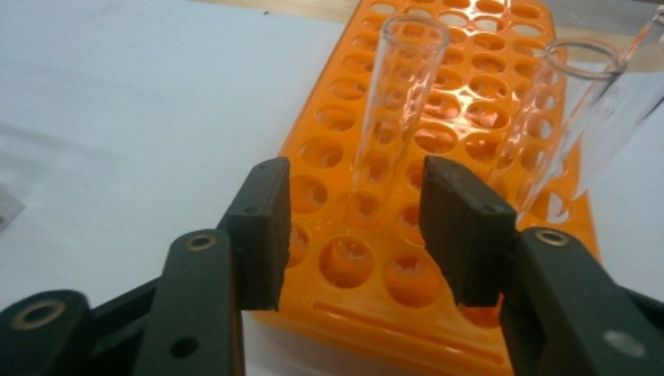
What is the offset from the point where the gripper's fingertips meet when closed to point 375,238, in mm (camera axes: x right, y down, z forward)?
(6, 11, 7)

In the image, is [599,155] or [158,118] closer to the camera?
[599,155]

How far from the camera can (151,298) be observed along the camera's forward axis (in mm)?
68

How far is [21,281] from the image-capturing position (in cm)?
15.8

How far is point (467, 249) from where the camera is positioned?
2.95 inches

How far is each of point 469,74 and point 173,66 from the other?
216mm

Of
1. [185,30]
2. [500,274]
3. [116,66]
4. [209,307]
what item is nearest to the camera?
[209,307]

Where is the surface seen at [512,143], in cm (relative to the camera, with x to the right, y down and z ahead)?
(4.8, -1.2, 9.0)

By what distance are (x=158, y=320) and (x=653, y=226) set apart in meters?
0.237

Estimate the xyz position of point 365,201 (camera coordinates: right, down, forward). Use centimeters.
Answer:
(1.3, 0.5, 12.8)

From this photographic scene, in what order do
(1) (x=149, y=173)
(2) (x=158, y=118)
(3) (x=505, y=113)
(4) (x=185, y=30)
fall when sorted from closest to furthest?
(3) (x=505, y=113), (1) (x=149, y=173), (2) (x=158, y=118), (4) (x=185, y=30)

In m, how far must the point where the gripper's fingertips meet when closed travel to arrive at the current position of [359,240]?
0.013

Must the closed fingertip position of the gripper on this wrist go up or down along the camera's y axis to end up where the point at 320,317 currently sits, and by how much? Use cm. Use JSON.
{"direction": "down", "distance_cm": 3.4}

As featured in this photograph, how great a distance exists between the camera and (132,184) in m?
0.194

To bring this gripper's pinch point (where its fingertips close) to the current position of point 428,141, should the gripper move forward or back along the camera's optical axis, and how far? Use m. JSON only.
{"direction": "forward", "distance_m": 0.037}

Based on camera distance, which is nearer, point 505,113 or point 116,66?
point 505,113

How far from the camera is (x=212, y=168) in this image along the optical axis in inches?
7.93

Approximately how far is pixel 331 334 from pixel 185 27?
0.297 meters

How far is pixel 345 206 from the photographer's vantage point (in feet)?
0.418

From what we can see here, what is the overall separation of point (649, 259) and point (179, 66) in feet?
1.050

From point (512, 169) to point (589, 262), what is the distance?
33mm

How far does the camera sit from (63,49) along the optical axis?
27.7cm

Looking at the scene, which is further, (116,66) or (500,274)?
(116,66)

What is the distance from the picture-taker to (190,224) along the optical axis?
177 millimetres

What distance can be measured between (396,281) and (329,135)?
6.9 cm

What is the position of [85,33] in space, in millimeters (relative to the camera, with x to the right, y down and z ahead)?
(-212, -133, 291)

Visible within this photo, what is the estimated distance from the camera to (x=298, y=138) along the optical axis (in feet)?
0.486
